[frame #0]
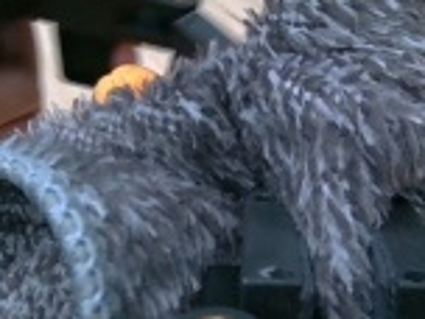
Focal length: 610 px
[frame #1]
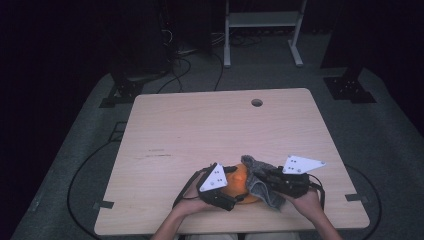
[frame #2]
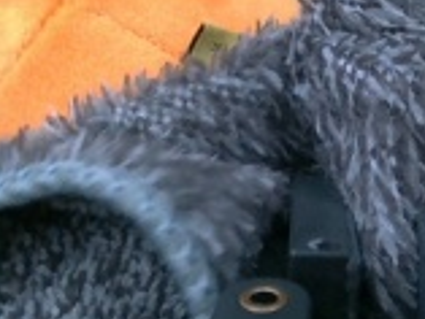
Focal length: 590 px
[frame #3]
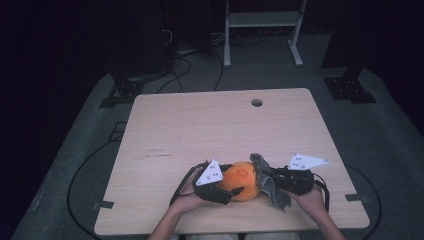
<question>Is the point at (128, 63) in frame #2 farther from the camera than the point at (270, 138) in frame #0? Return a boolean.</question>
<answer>True</answer>
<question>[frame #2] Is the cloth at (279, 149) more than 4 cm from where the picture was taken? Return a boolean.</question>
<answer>True</answer>
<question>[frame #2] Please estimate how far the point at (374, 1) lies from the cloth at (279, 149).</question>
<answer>Around 2.8 cm</answer>
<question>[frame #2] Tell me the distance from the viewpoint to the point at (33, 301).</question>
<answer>Around 10.0 cm</answer>
